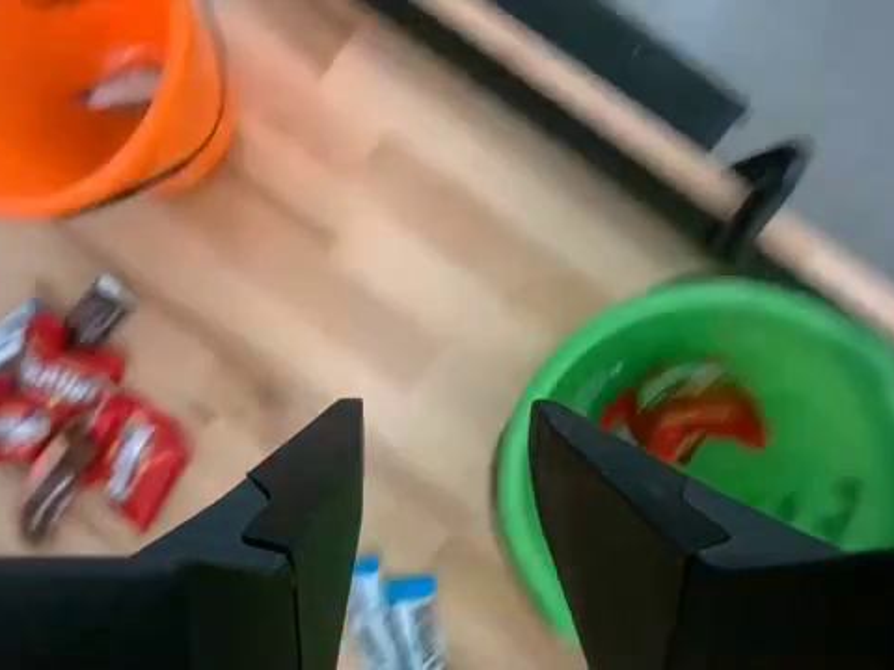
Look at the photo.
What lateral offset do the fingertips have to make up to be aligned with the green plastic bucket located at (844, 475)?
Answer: 18.6 centimeters to the right
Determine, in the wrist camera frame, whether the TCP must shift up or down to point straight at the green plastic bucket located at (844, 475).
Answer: down
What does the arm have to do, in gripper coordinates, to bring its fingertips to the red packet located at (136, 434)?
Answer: 19.5 centimeters to the left, 15.5 centimeters down and 26.6 centimeters forward
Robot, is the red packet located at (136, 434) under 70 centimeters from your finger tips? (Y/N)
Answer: Y
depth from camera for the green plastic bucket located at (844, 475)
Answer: 26.9 centimeters
